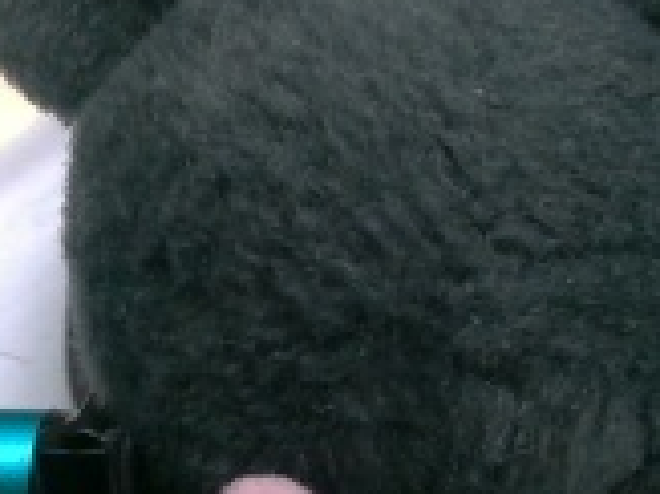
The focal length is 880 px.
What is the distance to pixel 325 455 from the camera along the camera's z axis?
0.06m

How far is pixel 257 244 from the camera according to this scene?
0.07 meters

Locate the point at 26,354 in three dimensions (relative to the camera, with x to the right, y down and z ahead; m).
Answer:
(-0.100, 0.035, 0.284)

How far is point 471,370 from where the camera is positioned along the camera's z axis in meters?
0.06

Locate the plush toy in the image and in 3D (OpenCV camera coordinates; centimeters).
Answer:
[410,249], at (0.6, 0.0, 6.4)

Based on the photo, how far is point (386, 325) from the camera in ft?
0.21

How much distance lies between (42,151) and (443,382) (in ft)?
0.94

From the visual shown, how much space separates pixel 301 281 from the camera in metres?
0.06

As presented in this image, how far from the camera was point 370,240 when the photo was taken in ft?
0.21

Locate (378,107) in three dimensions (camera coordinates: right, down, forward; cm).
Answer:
(0.3, -1.0, 6.7)

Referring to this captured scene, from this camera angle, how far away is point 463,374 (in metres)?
0.06

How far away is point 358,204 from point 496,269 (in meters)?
0.01

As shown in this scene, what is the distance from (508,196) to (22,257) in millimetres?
265

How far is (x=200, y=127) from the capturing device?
69 mm
